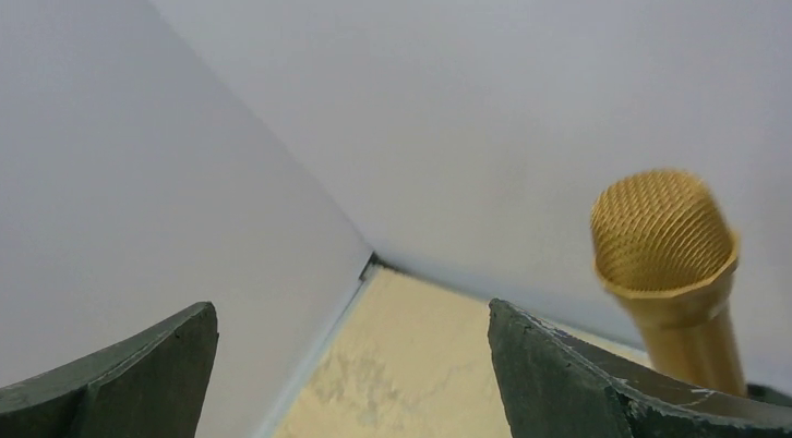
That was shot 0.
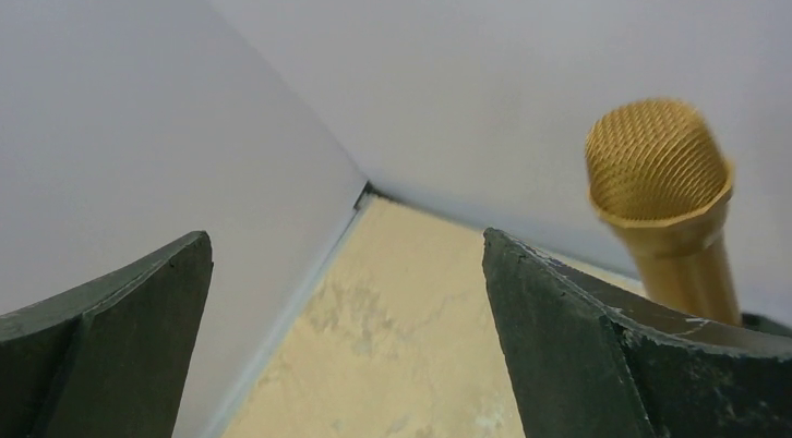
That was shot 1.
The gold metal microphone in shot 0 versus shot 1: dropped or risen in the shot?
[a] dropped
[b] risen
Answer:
[a]
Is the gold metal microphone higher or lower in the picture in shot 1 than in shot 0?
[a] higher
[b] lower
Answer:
[a]
